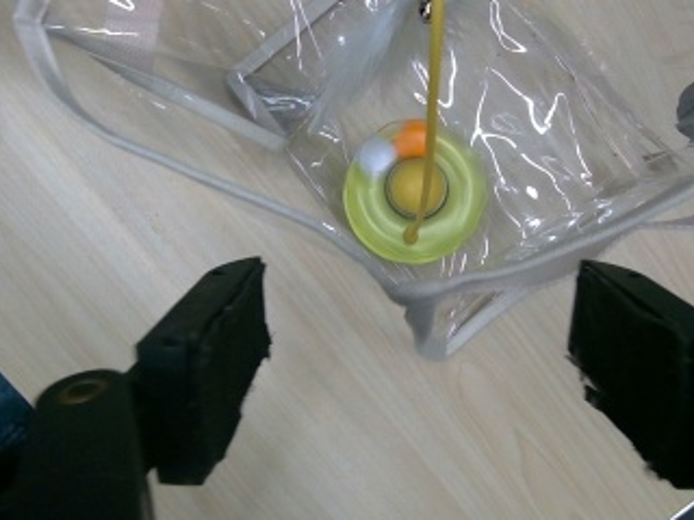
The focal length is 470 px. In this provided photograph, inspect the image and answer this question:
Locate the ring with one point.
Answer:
(378, 213)

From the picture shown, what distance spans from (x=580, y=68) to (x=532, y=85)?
3.7 centimetres

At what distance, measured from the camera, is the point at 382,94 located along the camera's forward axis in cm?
32.4

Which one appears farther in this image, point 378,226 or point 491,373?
point 491,373

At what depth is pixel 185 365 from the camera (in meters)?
0.067

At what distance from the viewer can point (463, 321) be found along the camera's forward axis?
0.339 metres

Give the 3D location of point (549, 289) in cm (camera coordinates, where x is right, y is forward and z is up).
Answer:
(15.0, 33.8, -2.2)

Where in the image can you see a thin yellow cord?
[432,107]

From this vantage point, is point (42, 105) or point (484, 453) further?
point (484, 453)

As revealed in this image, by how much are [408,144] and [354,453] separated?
22.6cm

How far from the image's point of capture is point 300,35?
31.8 cm

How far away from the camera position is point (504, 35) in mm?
322

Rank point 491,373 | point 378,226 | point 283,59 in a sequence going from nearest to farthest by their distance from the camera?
point 378,226 → point 283,59 → point 491,373

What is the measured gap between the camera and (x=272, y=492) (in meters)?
0.351

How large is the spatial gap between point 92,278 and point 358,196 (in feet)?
0.638

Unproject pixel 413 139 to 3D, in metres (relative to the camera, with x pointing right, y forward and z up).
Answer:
(0.041, 0.289, 0.074)

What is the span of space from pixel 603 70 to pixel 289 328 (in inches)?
11.47

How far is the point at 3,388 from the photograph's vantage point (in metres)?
0.387

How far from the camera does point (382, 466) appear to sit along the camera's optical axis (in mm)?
351
